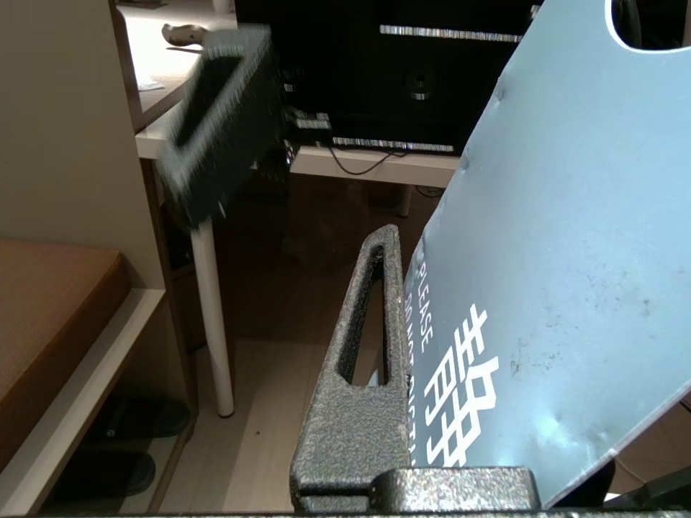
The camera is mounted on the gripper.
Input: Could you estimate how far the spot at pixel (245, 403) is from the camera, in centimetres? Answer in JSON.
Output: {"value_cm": 120.3}
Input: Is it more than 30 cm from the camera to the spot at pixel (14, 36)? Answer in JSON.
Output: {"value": true}
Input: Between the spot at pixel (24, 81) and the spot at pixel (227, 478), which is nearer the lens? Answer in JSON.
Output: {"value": "spot at pixel (24, 81)"}
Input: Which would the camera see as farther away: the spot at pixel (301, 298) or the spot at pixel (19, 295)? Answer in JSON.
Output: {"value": "spot at pixel (301, 298)"}
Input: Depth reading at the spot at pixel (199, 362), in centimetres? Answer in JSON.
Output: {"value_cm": 128.2}
